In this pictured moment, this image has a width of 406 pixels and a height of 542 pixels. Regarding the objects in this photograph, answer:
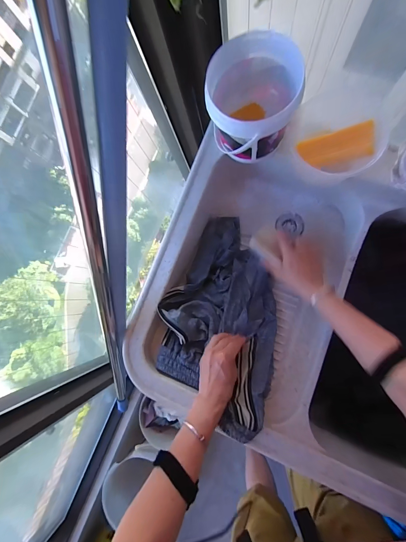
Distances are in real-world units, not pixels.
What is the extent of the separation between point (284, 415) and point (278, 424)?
0.02 meters

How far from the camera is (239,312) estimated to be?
0.53 metres

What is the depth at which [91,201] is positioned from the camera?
11.14 inches

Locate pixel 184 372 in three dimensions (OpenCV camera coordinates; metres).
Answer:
(-0.035, 0.194, 0.502)

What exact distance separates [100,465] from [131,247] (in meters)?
0.84

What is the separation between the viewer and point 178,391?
49.6 centimetres

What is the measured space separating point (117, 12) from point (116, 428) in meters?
1.17

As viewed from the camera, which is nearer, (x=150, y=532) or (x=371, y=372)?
(x=150, y=532)

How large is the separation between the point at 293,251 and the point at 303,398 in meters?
0.28

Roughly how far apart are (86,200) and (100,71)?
0.12 m

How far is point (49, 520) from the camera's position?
36.24 inches

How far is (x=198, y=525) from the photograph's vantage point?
1.05 m

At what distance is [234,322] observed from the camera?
0.53 meters

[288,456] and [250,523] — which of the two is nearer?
[288,456]

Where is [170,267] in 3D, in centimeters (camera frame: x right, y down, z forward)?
(-6.4, -0.8, 52.1)

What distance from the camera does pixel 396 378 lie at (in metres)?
0.33

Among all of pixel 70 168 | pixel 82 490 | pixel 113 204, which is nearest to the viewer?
pixel 70 168

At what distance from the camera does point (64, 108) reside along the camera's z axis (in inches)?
8.37

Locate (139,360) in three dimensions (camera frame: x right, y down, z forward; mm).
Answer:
(-123, 174, 506)

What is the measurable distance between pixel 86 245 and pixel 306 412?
467 mm

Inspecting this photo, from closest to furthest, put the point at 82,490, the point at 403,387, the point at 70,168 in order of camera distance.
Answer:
the point at 70,168 < the point at 403,387 < the point at 82,490

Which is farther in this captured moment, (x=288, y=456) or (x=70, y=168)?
(x=288, y=456)

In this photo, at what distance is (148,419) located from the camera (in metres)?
1.02
